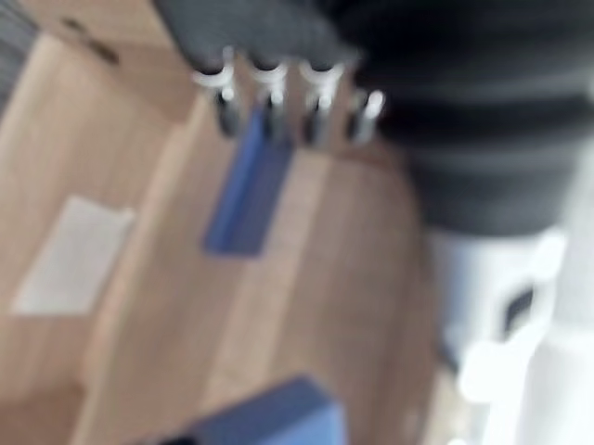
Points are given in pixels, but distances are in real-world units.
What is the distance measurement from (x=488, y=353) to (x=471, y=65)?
0.669 feet

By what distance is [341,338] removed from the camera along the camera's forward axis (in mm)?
482

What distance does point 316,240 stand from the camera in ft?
1.676

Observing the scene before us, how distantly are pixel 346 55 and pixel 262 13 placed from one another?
0.026m

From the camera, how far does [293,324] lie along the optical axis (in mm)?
499

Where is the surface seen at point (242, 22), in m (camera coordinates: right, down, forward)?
(-0.017, -0.059, 0.079)

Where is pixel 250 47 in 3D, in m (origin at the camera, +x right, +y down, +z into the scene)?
(-0.015, -0.056, 0.085)

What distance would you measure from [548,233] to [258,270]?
0.430 meters

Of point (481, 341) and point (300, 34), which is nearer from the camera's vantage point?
point (300, 34)

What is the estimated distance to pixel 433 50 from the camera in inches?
3.23

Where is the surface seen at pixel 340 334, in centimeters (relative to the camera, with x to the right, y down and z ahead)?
(6.1, 15.9, 48.4)

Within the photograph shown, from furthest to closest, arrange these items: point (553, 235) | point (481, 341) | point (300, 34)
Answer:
point (481, 341) > point (553, 235) > point (300, 34)

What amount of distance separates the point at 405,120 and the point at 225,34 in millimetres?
69

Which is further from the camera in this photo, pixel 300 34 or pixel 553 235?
pixel 553 235

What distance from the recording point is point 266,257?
20.41 inches

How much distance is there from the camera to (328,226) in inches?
20.09

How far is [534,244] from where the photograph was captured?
14.6 cm

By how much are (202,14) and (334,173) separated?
1.473 feet

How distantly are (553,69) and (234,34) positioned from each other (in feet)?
0.310

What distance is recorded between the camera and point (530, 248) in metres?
0.148

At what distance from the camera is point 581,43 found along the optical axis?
0.263ft

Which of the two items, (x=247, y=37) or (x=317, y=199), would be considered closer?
(x=247, y=37)

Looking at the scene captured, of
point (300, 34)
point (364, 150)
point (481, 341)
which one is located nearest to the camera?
point (300, 34)
